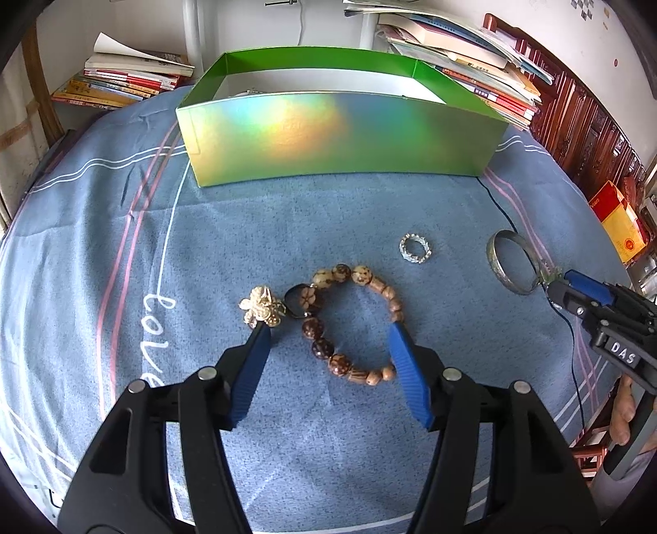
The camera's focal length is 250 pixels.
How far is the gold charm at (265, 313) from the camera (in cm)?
12.5
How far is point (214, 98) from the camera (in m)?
0.203
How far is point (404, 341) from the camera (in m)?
0.099
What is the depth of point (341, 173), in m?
0.198
